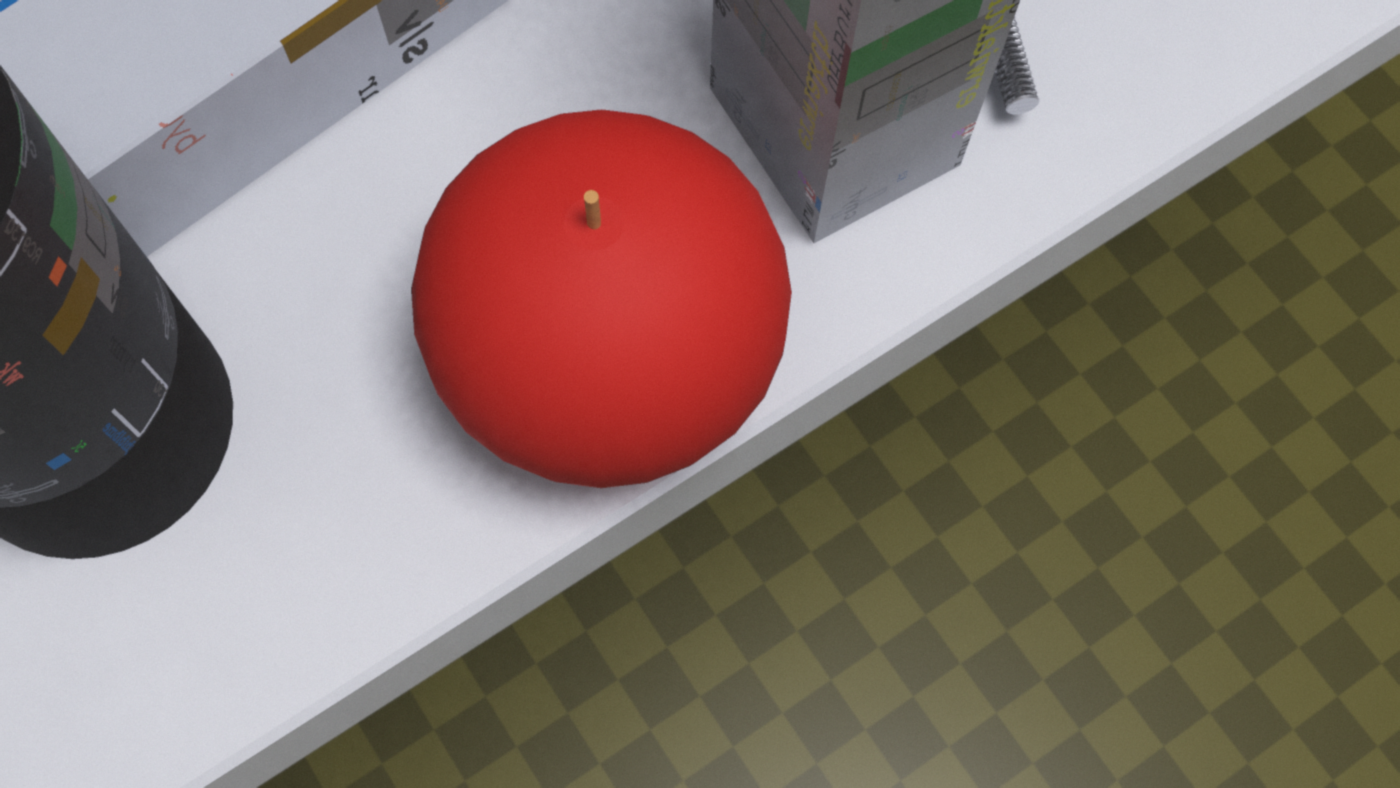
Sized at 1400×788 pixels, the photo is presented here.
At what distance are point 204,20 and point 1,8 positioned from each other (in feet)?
0.139

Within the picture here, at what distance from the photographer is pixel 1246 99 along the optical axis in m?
0.364

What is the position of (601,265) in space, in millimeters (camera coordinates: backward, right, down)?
(-272, -17, -23)

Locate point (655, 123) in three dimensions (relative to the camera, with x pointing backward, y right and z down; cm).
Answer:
(-29.4, -0.8, -5.1)

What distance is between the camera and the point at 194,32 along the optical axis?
1.054 ft

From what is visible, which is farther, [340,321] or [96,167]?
[340,321]

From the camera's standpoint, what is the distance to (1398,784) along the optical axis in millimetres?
908

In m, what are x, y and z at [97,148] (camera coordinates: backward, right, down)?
(-0.312, -0.121, -0.049)

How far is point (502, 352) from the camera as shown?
27.6 centimetres

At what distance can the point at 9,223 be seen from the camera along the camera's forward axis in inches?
8.81

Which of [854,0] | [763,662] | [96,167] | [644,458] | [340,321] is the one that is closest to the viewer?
[854,0]

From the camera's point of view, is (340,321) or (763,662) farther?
(763,662)

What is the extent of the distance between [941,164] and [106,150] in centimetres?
17.8

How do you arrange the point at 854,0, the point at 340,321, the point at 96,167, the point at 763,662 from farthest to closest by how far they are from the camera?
the point at 763,662 > the point at 340,321 > the point at 96,167 > the point at 854,0

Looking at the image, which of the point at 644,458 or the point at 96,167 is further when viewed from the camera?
the point at 96,167

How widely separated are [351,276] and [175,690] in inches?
3.79

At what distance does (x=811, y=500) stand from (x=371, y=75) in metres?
0.641

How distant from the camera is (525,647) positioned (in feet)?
3.045

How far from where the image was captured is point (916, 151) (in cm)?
33.3

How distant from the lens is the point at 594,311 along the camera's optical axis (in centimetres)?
27.1

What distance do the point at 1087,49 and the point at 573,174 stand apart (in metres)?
0.151

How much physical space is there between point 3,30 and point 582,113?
0.127 metres

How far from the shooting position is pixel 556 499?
0.328m
